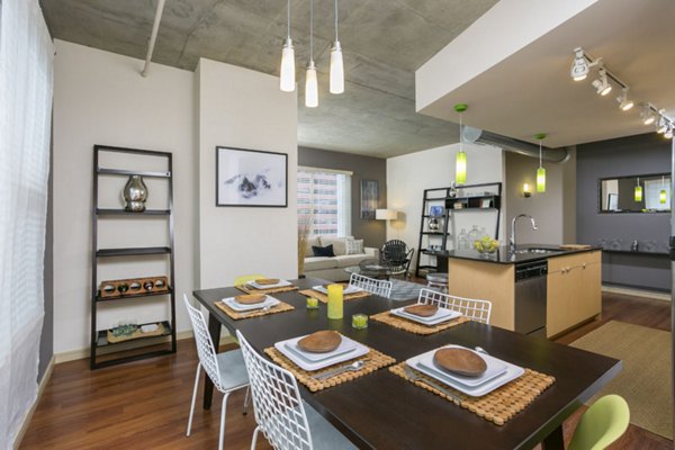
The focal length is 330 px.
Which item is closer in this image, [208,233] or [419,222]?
[208,233]

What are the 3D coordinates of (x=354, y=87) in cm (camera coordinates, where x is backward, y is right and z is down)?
(-383, 20, -161)

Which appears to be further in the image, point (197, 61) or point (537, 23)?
point (197, 61)

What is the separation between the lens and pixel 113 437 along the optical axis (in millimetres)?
1902

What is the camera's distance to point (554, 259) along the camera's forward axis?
328 centimetres

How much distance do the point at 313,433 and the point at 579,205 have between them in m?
6.49

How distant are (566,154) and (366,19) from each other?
480 centimetres

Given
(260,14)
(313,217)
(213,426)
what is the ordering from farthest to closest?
(313,217), (260,14), (213,426)

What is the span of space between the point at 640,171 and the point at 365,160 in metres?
4.95

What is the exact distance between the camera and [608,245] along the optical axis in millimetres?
5438

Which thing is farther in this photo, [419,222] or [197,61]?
[419,222]

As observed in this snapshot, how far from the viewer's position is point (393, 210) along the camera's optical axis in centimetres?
784

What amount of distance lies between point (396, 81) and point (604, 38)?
1.95 m

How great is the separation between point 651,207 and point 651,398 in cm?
415

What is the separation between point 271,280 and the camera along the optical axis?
2.43m

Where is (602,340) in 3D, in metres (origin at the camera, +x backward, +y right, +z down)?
(-3.36, 2.70, 1.18)

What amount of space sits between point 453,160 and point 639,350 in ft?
14.2

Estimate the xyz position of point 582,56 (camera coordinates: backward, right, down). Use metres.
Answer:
(-2.07, 1.54, -1.06)

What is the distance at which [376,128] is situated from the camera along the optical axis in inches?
216

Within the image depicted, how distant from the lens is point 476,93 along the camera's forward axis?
289 cm

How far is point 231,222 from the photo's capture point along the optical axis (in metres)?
3.35

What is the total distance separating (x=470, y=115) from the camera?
342 cm

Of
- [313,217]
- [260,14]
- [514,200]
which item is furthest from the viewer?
[313,217]
